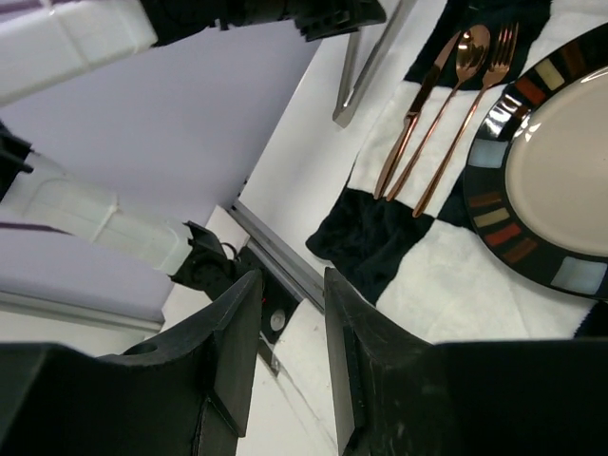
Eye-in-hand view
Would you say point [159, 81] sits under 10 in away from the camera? no
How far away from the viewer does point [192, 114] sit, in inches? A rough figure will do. ~28 in
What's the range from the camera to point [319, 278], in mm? ~489 mm
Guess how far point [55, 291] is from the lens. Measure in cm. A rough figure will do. ~71 cm
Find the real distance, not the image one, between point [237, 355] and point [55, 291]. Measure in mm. ~774 mm
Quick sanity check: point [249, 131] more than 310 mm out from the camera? yes
